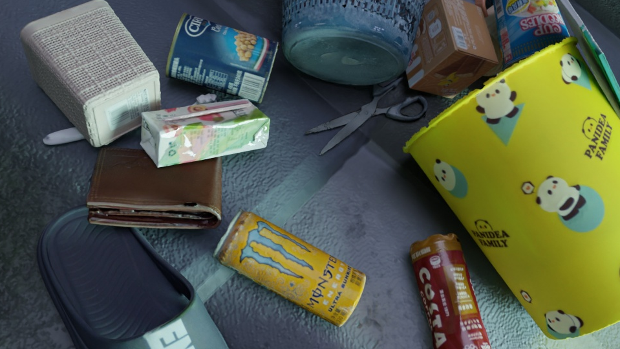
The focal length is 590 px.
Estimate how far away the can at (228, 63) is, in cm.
67.6
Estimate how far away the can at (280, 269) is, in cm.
59.1
